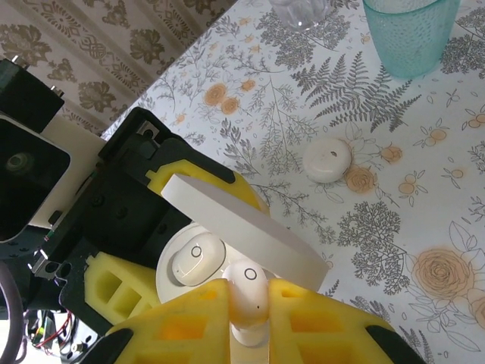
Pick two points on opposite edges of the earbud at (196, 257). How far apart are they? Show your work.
Real span ~ 1.6 cm
Endpoints: (184, 246), (213, 274)
Span in pixels = sqrt((213 - 184)**2 + (274 - 246)**2) = 40 px
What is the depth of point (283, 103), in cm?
38.3
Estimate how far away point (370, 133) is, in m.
0.313
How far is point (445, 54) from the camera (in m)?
0.308
